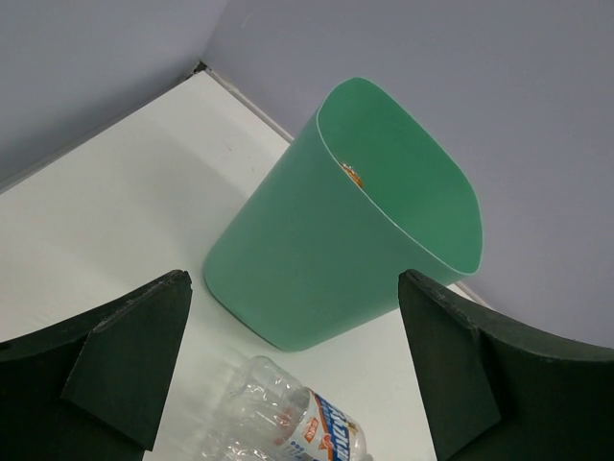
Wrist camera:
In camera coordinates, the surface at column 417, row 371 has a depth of 12.8 centimetres.
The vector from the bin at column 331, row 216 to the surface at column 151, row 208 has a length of 27.1 centimetres.
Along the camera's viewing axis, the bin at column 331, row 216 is 30.6 centimetres out.
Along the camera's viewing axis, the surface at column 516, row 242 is 78.2 centimetres out.
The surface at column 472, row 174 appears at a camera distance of 71.8 centimetres.
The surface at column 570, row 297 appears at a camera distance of 82.9 centimetres.
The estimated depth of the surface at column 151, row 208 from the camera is 46.8 centimetres.
